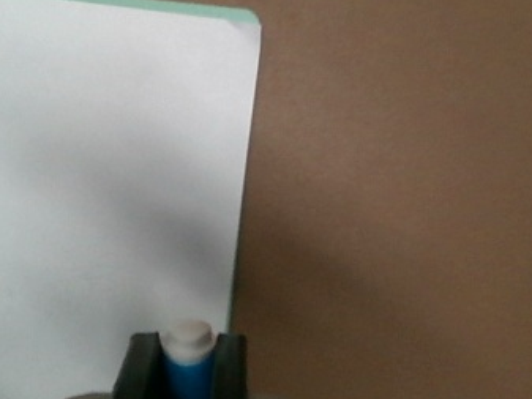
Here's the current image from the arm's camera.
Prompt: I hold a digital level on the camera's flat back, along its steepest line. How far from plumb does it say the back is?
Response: About 81 deg

